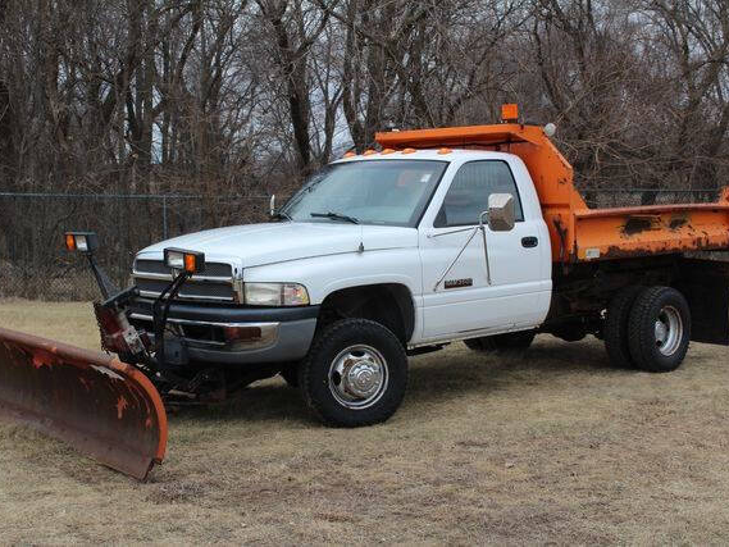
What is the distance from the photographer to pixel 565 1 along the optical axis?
67.4 feet

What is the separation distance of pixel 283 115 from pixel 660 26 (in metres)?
8.82

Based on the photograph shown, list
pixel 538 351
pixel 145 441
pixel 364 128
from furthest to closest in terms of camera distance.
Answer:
pixel 364 128
pixel 538 351
pixel 145 441

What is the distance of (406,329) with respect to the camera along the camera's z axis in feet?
24.1

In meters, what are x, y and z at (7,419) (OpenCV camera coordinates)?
(-2.55, 1.04, 7.15)

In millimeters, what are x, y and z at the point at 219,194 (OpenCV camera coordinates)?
(-2423, -1329, 16780)

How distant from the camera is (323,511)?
5.19 m

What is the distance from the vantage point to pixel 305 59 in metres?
17.7

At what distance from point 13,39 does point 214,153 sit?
16.4 ft

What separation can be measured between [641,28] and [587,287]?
13.9 metres

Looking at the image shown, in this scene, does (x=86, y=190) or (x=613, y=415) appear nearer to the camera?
(x=613, y=415)

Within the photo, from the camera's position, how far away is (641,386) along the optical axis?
8.50 meters

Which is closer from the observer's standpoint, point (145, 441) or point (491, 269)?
point (145, 441)

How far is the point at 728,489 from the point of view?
555 centimetres

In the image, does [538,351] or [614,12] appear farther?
[614,12]

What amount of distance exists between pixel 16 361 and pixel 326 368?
90.6 inches

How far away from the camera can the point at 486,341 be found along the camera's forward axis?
10477 mm

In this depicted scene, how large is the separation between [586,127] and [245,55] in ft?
24.4

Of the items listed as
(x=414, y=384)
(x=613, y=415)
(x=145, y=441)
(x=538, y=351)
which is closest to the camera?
(x=145, y=441)

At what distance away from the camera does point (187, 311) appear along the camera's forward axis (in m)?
6.68

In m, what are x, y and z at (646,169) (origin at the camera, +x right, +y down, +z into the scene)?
(5.28, -1.94, 18.78)

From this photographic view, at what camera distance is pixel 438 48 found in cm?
1575

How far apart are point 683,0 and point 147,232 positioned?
13775mm
